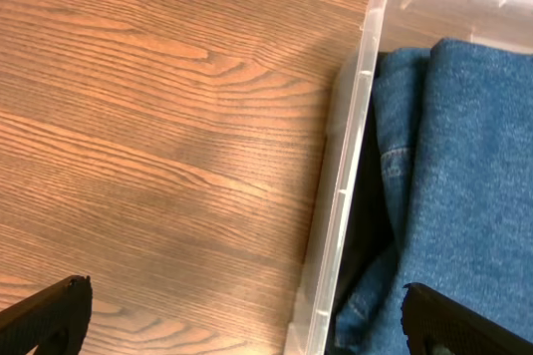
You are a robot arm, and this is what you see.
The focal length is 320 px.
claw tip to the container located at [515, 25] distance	29.5 centimetres.
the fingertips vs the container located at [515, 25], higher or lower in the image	Lower.
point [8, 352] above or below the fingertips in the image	Below.
